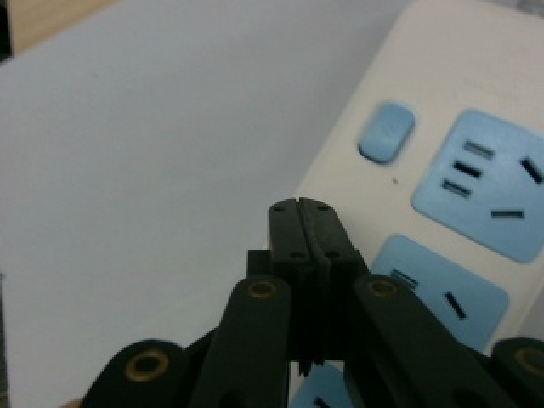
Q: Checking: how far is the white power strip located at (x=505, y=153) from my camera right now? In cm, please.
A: 10.1 cm.
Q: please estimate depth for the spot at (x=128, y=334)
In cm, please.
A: 15.7 cm.
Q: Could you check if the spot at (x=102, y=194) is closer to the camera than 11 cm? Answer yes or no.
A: No.
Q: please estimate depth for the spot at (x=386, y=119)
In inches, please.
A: 4.4 in.
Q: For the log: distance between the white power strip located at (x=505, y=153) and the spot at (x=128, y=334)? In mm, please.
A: 154 mm.
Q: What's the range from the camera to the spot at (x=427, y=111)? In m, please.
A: 0.110 m.
